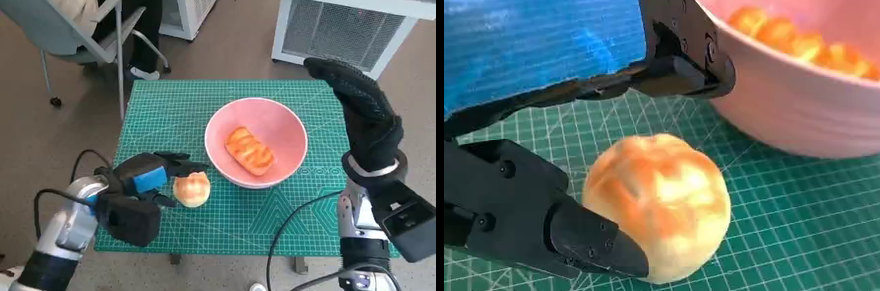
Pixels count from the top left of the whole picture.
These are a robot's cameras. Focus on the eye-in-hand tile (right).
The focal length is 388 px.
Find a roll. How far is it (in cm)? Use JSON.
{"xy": [657, 206], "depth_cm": 16.2}
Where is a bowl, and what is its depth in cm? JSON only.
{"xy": [834, 123], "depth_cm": 18.0}
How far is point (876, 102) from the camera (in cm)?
16.2
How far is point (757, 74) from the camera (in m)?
0.18
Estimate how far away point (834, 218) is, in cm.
22.9
